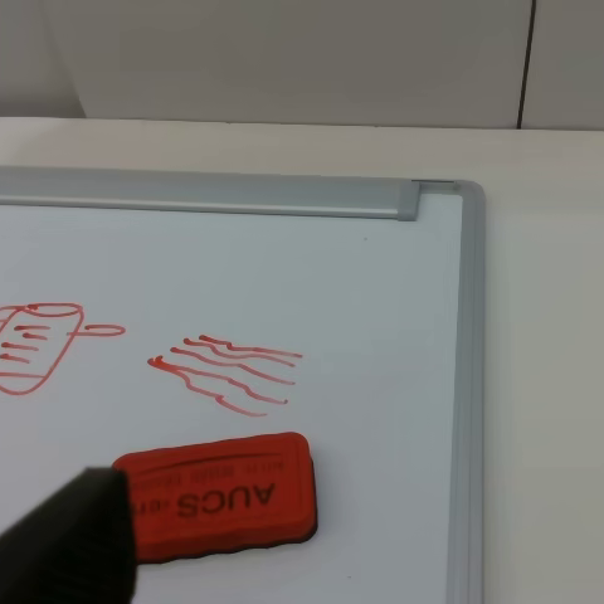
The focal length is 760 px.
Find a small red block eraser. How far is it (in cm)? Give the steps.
Position in the image: (217, 495)
Opposite edges: (209, 443), (225, 552)
Apparent span = √((225 - 209)² + (552 - 443)²) = 110 px
Physical span ≈ 5.7 cm
Distance from the camera = focal length · physical span / apparent span = 760 · 5.7 / 110 = 39.4 cm
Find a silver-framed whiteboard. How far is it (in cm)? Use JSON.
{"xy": [361, 276], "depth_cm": 53.5}
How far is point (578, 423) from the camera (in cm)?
44.3
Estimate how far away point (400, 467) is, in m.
0.423
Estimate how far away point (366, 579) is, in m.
0.376
